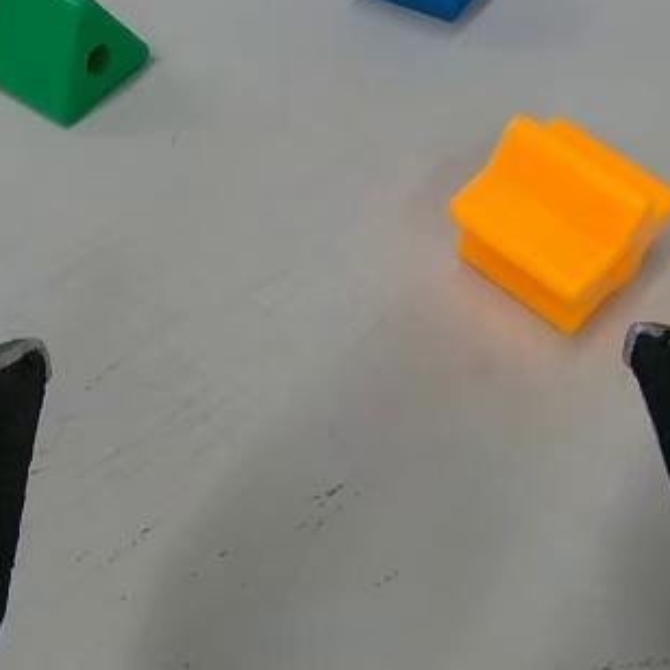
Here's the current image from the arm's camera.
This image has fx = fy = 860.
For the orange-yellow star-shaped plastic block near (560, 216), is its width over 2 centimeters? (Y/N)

Y

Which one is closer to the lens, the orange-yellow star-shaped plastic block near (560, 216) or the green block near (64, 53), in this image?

the orange-yellow star-shaped plastic block

